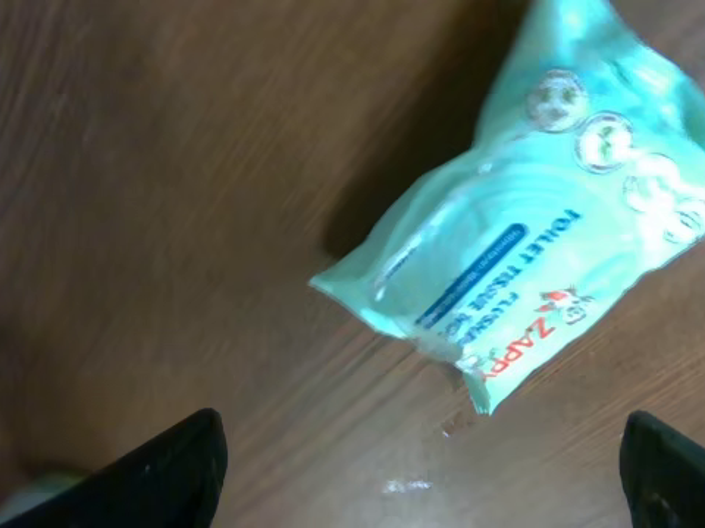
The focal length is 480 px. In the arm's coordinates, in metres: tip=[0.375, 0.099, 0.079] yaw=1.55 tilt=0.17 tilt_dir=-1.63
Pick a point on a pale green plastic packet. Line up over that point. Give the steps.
Pale green plastic packet: at (605, 170)
Spot straight below the gripper: (440, 335)
Error right in the image ≈ 0.035 m
Error up in the image ≈ 0.047 m
Image right, in the arm's axes = (cos(yaw), sin(yaw)) = (cos(1.55), sin(1.55)) = (0.021, 1.000)
Image up, in the arm's axes = (-sin(yaw), cos(yaw)) = (-1.000, 0.021)
Move = error right * image right + error up * image up = 0.035 * (0.021, 1.000) + 0.047 * (-1.000, 0.021) = (-0.046, 0.036) m
Target = tip + move = (0.375, 0.099) + (-0.046, 0.036) = (0.329, 0.135) m
Length of the move = sqrt((-0.046)^2 + 0.036^2) = 0.058 m
Lined up before moving (within 0.02 m)? 0.058 >= 0.02, so no
